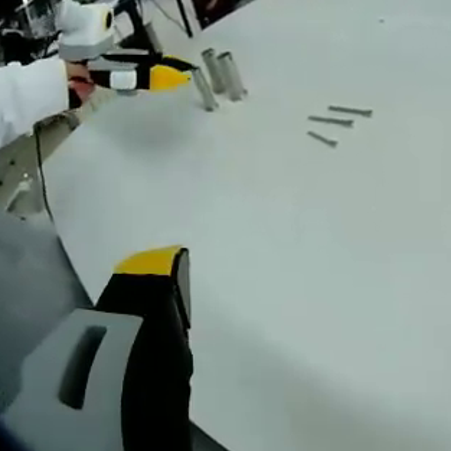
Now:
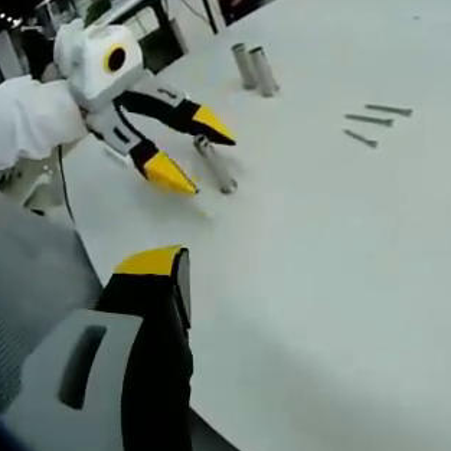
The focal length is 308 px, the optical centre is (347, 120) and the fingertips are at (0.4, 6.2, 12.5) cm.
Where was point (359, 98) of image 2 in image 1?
[324, 100]
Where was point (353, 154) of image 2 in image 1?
[318, 156]
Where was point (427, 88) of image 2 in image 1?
[396, 90]
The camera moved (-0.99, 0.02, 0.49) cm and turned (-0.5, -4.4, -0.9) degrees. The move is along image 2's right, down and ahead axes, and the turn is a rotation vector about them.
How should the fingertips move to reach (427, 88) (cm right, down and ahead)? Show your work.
Match in image 1: (396, 90)
Lens distortion: small
Corrected for the turn = (396, 90) rotated by (0.5, 4.4, 0.9) degrees = (421, 88)
Disparity in x = 421 - 427 = -6 px, too small to triangulate
Estimated depth ≈ 34.2 cm
Right of the camera ≈ 9.1 cm
Down from the camera ≈ -3.7 cm
Offset = (right, down, depth) - fingertips = (9.1, -3.7, 34.2) - (0.4, 6.2, 12.5) = (8.7, -9.9, 21.7) cm
Between the fingers? no
